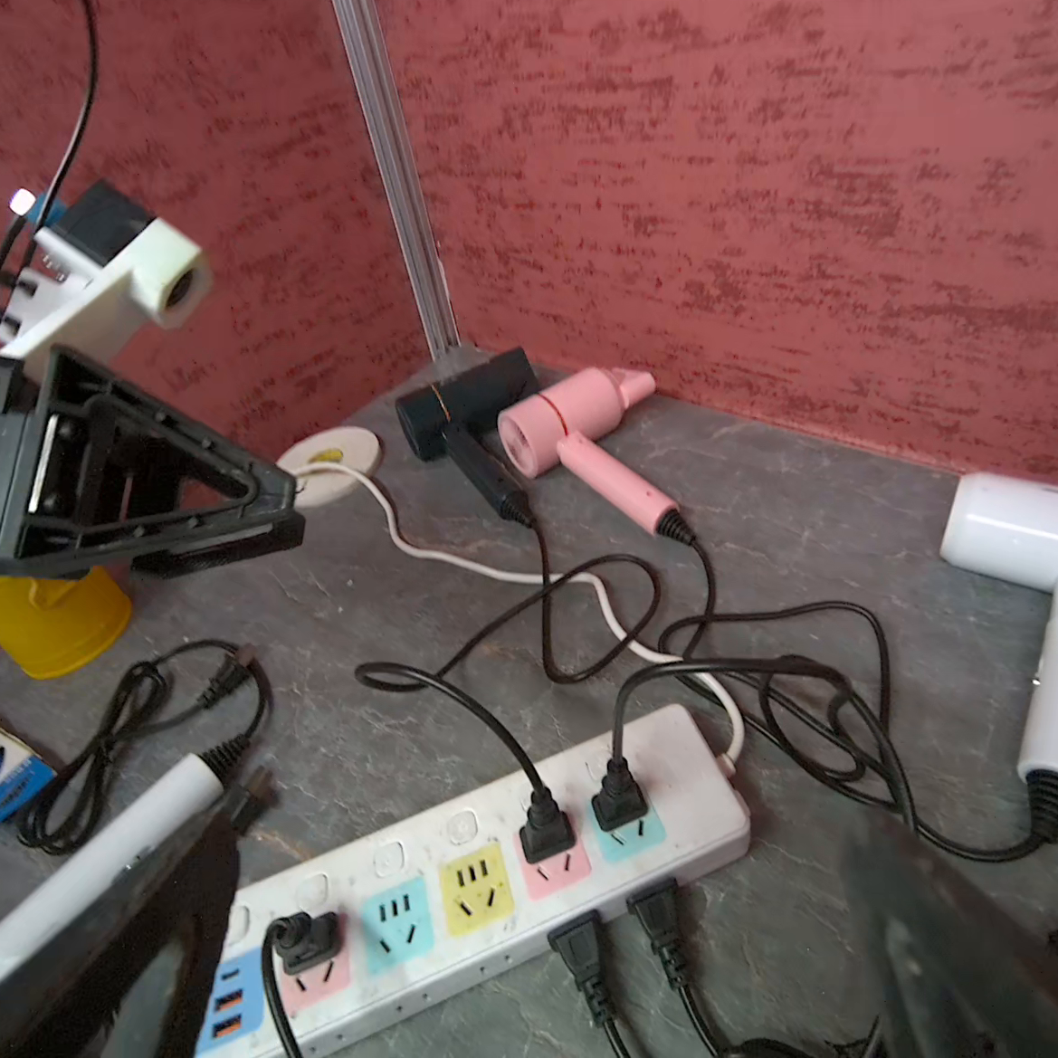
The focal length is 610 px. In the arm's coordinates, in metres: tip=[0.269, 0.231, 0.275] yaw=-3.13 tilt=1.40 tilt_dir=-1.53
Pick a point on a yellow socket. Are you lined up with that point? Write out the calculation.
Yellow socket: at (481, 899)
Going straight down, the gripper lands: below the picture
Offset right in the picture ≈ -0.073 m
Offset up in the picture ≈ 0.090 m
Picture right, in the arm's axes = (cos(yaw), sin(yaw)) = (cos(-3.13), sin(-3.13)) = (-1.000, -0.012)
Picture up, in the arm's axes = (-sin(yaw), cos(yaw)) = (0.012, -1.000)
Move = offset right * picture right + offset up * picture up = -0.073 * (-1.000, -0.012) + 0.090 * (0.012, -1.000) = (0.074, -0.089) m
Target = tip + move = (0.269, 0.231) + (0.074, -0.089) = (0.343, 0.142) m
Distance to move = sqrt(0.074^2 + (-0.089)^2) = 0.116 m
Lined up (within 0.02 m)? 0.116 >= 0.02, so no
